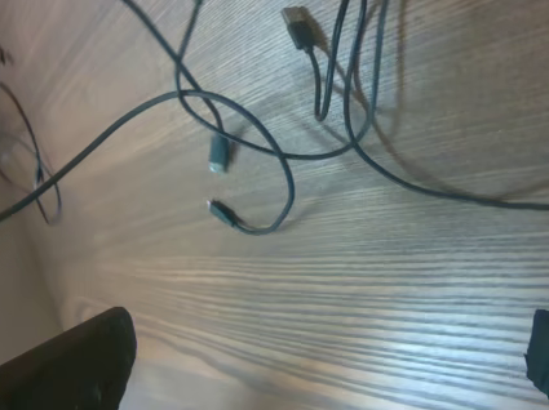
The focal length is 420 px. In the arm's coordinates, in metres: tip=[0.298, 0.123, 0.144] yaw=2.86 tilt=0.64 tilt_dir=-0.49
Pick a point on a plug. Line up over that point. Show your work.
Plug: at (295, 14)
Spot straight below the gripper: (517, 171)
Gap right in the image ≈ -0.150 m
Gap up in the image ≈ 0.080 m
Image right, in the arm's axes = (cos(yaw), sin(yaw)) = (cos(2.86), sin(2.86)) = (-0.961, 0.278)
Image up, in the arm's axes = (-sin(yaw), cos(yaw)) = (-0.278, -0.961)
Move = gap right × image right + gap up × image up = -0.150 × (-0.961, 0.278) + 0.080 × (-0.278, -0.961) = (0.122, -0.119) m
Target = tip + move = (0.298, 0.123) + (0.122, -0.119) = (0.420, 0.004) m
Length of the move = √(0.122² + (-0.119)²) = 0.170 m
Already lined up (within 0.02 m)? 0.170 ≥ 0.02, so no
